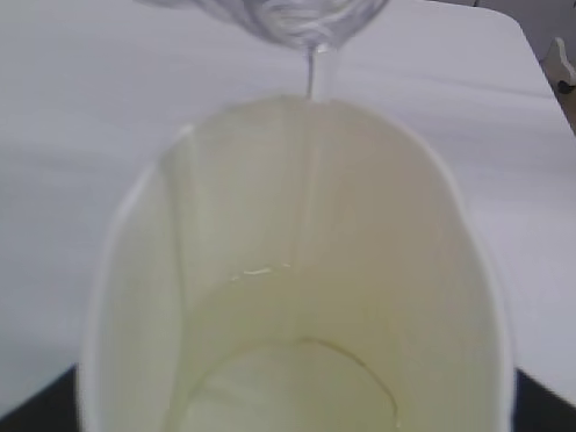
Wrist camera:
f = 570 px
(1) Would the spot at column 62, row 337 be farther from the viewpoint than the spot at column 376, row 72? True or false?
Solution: false
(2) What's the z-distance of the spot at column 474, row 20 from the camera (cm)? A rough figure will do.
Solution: I'd estimate 49 cm.
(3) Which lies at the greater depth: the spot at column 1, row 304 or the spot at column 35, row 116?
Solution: The spot at column 35, row 116 is the farther one.
